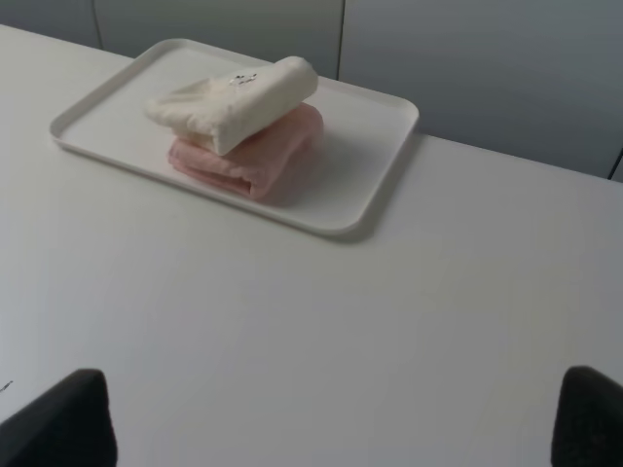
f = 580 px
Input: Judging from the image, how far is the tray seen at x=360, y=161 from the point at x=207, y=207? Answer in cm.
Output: That's roughly 18.6 cm.
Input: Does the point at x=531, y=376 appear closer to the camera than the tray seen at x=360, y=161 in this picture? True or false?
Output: True
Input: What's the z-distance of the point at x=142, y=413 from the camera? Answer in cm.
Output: It's roughly 44.6 cm from the lens.
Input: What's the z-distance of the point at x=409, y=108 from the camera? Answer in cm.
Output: It's about 74.1 cm away.
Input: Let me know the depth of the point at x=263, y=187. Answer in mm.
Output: About 599 mm from the camera.
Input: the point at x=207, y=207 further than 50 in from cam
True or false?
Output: False
